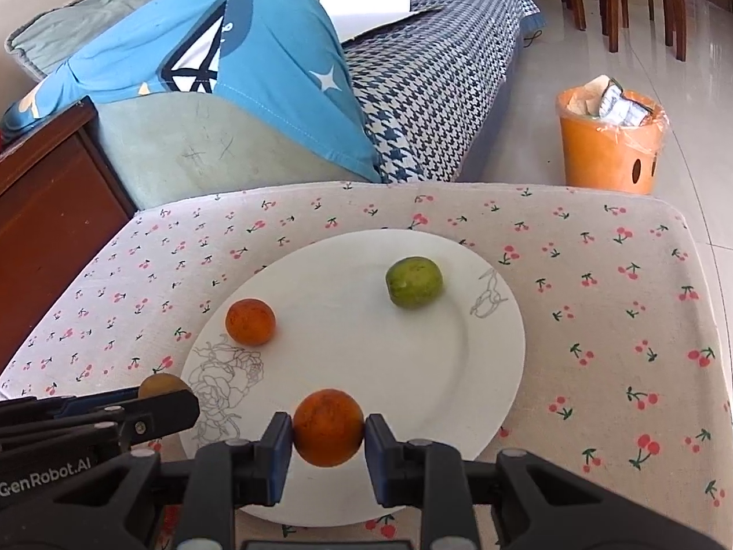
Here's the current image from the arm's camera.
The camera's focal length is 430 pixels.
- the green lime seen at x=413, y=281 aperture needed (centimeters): 3.2
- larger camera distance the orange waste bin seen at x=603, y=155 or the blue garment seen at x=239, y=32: orange waste bin
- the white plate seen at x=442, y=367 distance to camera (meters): 0.220
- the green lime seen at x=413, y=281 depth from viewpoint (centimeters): 23.7
